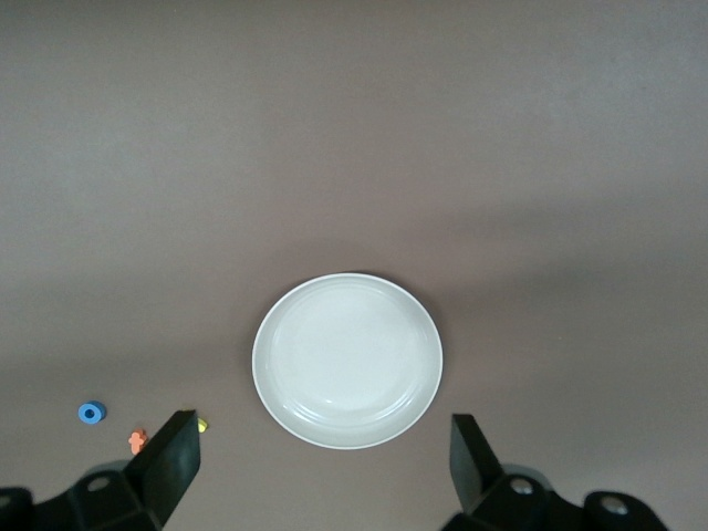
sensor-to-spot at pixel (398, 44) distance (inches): 15.8
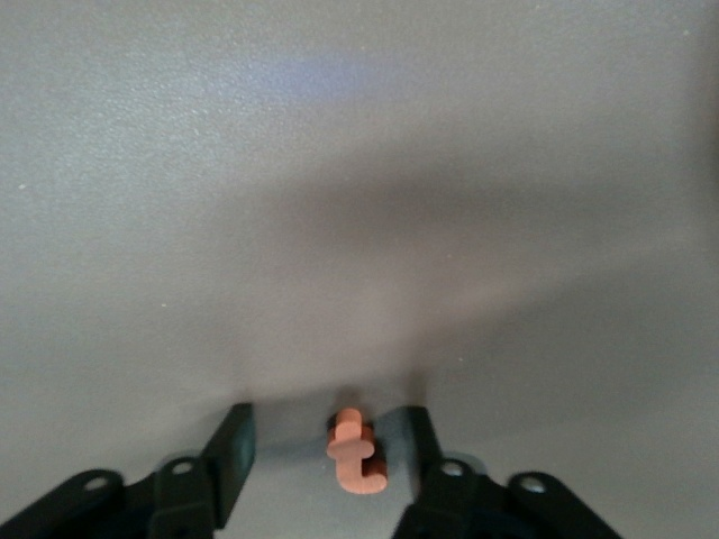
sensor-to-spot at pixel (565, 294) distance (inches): 5.7
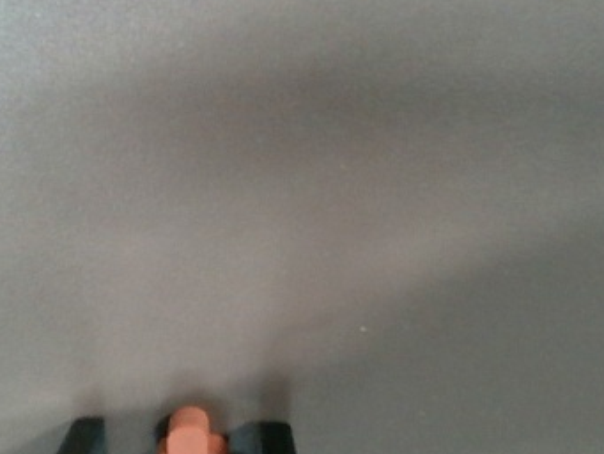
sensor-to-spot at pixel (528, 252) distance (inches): 6.0
